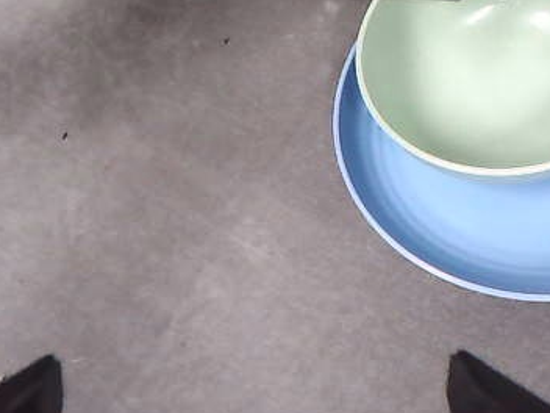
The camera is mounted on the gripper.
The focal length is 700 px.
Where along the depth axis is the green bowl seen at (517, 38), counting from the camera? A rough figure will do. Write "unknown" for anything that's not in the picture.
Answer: About 393 millimetres.
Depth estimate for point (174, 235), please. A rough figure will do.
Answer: About 408 millimetres.
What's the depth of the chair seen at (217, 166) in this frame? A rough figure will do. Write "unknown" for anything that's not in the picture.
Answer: unknown
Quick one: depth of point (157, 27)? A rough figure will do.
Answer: About 466 millimetres.
